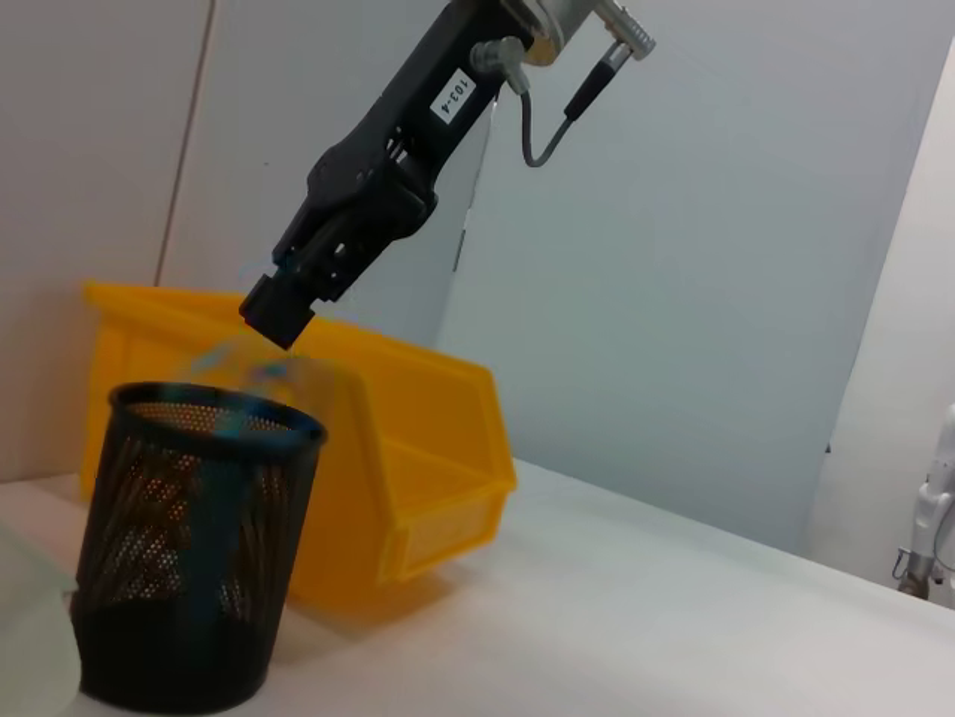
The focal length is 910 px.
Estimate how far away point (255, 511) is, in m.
0.33
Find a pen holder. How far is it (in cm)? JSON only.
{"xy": [196, 568], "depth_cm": 32.7}
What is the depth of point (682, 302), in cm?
89.2
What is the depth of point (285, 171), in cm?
64.9
